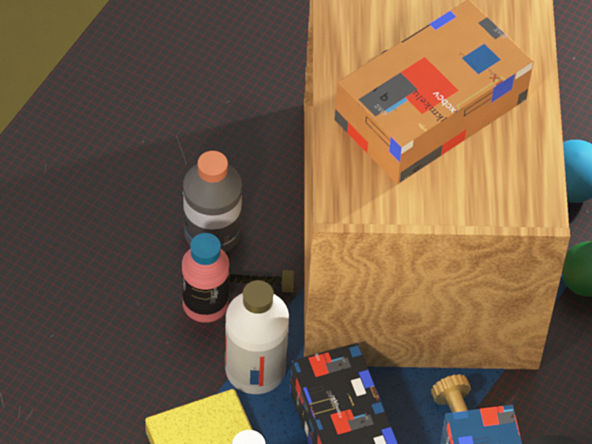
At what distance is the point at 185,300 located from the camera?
8.047 ft

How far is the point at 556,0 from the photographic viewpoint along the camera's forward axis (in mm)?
2711

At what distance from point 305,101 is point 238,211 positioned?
18.8cm

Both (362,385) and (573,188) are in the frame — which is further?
(573,188)

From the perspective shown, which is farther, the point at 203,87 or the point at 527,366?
the point at 203,87

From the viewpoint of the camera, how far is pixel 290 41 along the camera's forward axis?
8.752 feet

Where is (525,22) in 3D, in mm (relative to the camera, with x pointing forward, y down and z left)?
(2374, -197, -227)

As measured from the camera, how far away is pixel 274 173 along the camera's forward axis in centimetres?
257.0

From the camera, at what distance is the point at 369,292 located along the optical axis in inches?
91.42

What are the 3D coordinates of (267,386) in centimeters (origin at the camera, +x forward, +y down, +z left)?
(241.4, 16.6, 2.9)

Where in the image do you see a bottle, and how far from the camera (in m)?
[205, 279], 2.400 m

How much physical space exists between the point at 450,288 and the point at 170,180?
390 mm

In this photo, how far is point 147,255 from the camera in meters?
2.508

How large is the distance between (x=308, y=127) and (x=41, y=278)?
33.7 centimetres

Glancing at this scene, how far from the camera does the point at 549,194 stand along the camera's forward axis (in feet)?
7.423

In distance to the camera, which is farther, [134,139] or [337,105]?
[134,139]

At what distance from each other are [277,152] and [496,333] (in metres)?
0.350

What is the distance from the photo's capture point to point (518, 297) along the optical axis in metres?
2.329
